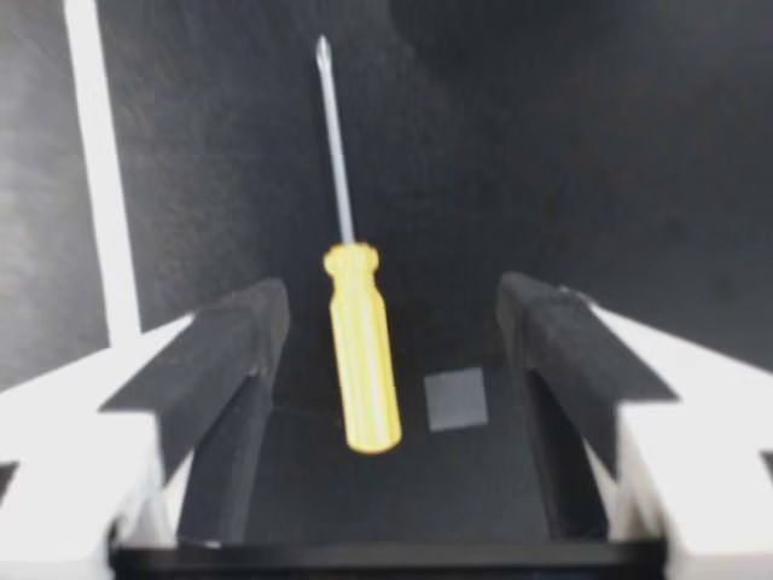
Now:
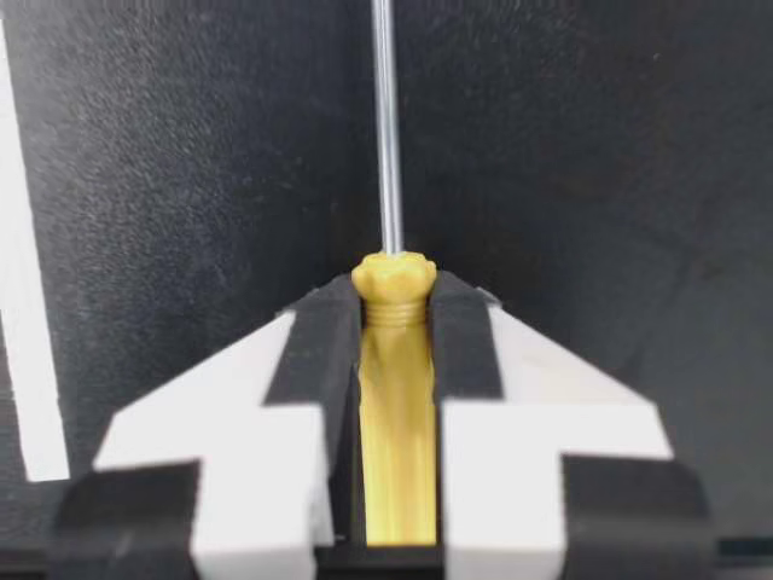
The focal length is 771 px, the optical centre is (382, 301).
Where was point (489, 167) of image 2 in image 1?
[410, 193]
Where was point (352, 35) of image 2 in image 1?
[318, 120]
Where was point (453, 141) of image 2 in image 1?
[385, 179]
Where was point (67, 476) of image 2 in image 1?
hidden
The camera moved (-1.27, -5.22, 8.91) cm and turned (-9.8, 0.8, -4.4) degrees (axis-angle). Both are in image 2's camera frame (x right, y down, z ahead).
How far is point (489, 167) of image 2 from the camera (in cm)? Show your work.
Match in image 1: (410, 193)
Lens distortion: small
Without the rotation = (410, 193) rotated by (9.8, -0.8, 4.4) degrees = (414, 56)
Shift in y = 56 - 167 = -111 px
Pixels from centre = 56 - 301 = -245 px
Depth = (focal length * move down - pixels from centre * move ahead) / shift = (771 * (-5.22) - (-245) * 8.91) / (-111) = (-4024.62 - (-2182.95)) / (-111) = -1841.67 / (-111) = 16.6 cm
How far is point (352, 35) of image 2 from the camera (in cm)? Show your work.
Match in image 1: (318, 120)
Lens distortion: small
Without the rotation = (318, 120) rotated by (9.8, -0.8, 4.4) degrees = (323, -32)
Shift in y = -32 - 35 = -67 px
Pixels from centre = -32 - 301 = -333 px
Depth = (focal length * move down - pixels from centre * move ahead) / shift = (771 * (-5.22) - (-333) * 8.91) / (-67) = (-4024.62 - (-2967.03)) / (-67) = -1057.59 / (-67) = 15.8 cm
